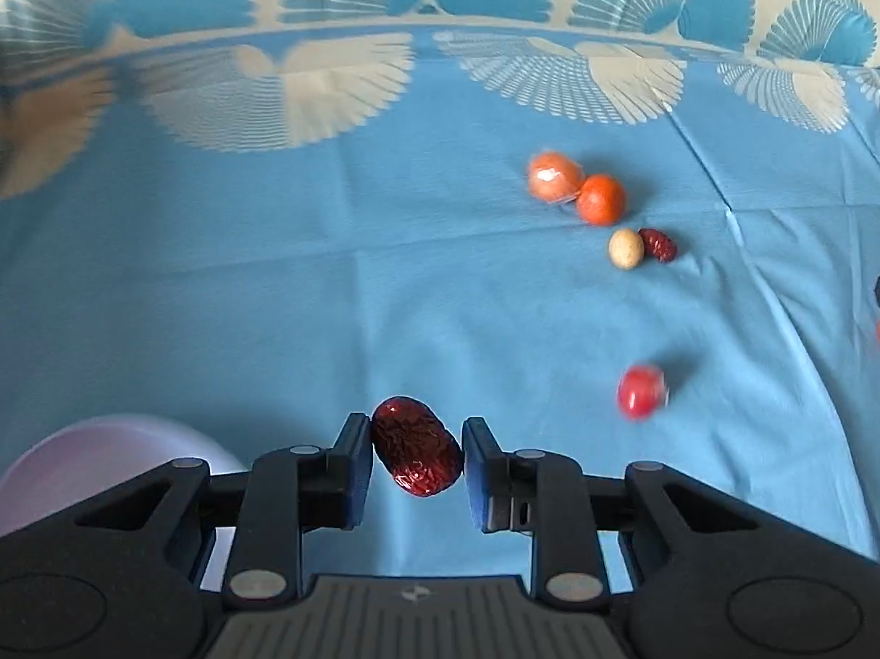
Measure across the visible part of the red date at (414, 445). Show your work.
Real size ≈ 1.9 cm
Edge pixels: (384, 466), (444, 425)
Size in the image = sqrt((444 - 384)^2 + (466 - 425)^2) = 73 px
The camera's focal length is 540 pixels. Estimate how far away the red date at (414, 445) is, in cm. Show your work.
Distance from the camera = focal length * real size / size in the image = 540 * 1.9 / 73 = 14.1 cm
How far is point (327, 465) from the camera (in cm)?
10.6
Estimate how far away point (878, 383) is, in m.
0.320
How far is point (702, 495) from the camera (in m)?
0.081
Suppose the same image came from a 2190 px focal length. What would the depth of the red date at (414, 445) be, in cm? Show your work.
Distance from the camera = focal length * real size / size in the image = 2190 * 1.9 / 73 = 57.0 cm
